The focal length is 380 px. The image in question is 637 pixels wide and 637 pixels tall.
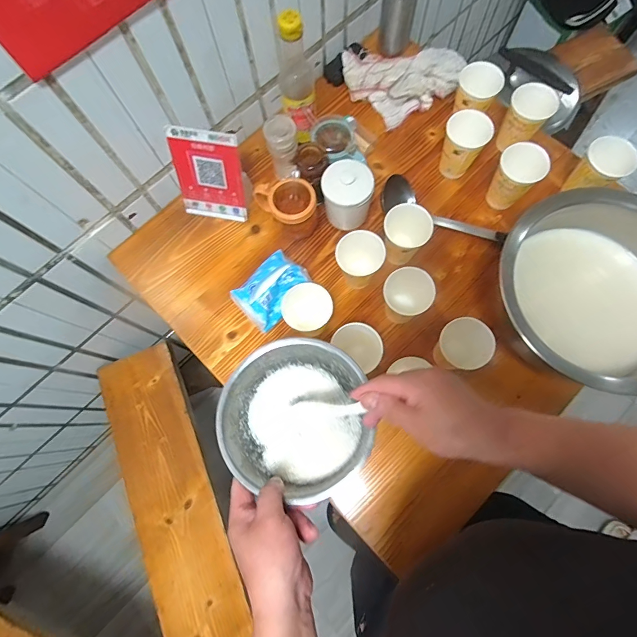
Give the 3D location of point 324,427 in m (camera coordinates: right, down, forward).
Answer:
(0.008, 0.136, 0.470)

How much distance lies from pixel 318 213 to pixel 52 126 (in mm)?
420

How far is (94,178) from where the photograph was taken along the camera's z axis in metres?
0.612

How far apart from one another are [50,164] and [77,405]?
0.746 meters

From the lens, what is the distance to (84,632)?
110.6 centimetres

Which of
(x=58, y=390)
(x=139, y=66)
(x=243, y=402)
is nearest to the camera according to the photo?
(x=243, y=402)

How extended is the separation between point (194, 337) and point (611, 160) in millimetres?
767

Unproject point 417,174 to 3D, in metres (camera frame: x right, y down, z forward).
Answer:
(0.196, -0.284, 0.749)

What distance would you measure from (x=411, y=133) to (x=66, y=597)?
1.642 metres

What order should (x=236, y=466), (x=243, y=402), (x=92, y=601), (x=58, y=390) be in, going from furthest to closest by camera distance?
1. (x=92, y=601)
2. (x=58, y=390)
3. (x=243, y=402)
4. (x=236, y=466)

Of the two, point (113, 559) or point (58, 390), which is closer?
point (58, 390)

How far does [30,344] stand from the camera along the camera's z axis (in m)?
0.775

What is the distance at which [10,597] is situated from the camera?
45.00 inches

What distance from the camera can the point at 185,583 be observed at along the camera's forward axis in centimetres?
85.7

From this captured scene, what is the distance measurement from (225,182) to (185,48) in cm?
20.0

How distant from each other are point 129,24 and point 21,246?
370 mm

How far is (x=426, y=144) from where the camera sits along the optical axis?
0.768 meters

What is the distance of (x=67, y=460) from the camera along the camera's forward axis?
1.281 m

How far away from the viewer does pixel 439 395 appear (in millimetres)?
345

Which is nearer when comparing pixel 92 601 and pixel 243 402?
pixel 243 402

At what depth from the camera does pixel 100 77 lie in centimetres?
51.4

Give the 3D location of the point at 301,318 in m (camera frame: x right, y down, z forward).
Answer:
(-0.026, 0.000, 0.584)

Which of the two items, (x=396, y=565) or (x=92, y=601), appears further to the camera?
(x=92, y=601)
